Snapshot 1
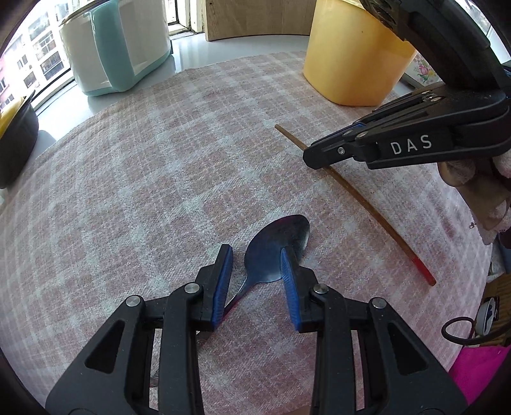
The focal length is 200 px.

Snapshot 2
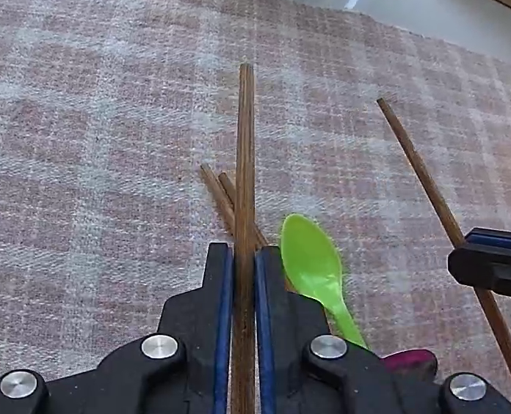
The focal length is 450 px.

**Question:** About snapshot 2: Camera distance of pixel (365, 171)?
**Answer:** 23 cm

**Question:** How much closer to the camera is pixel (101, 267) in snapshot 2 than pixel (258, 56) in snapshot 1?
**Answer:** 8 cm

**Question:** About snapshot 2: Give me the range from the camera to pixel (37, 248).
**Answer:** 16 cm

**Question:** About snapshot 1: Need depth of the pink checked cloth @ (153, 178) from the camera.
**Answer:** 14 cm

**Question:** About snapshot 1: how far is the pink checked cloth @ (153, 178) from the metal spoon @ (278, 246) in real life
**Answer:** 11 cm

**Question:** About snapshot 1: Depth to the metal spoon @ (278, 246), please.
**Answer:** 13 cm

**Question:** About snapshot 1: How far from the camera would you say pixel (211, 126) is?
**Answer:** 17 cm

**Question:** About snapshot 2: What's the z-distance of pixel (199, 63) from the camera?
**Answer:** 23 cm

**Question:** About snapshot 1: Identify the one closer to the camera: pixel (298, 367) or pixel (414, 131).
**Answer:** pixel (414, 131)

